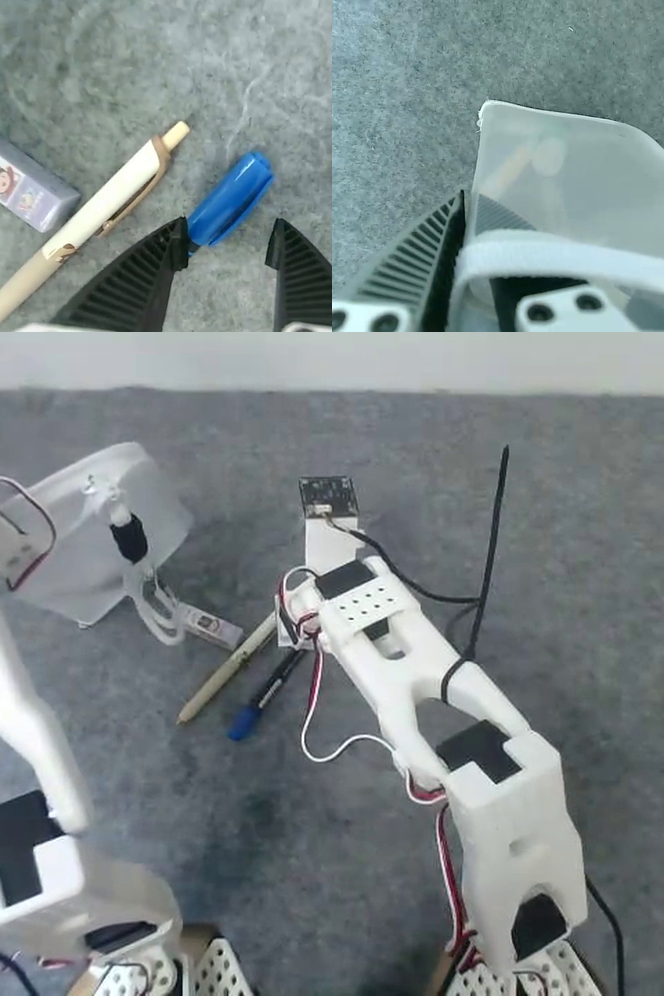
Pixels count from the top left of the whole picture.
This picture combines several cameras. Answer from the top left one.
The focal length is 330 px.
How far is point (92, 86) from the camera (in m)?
0.139
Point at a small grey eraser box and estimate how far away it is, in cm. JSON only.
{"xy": [18, 187], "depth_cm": 13.1}
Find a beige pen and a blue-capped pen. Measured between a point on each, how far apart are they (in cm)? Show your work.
Beige pen: pixel (106, 212), depth ≈ 13.1 cm
Blue-capped pen: pixel (230, 197), depth ≈ 12.2 cm
Offset across the image ≈ 5.0 cm
Depth offset = 13.1 − 12.2 = 0.9 cm
Distance = √(offset across the image² + depth offset²) = √(5.0² + 0.9²) = 5.1 cm
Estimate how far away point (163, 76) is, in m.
0.134
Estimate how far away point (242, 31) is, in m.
0.130
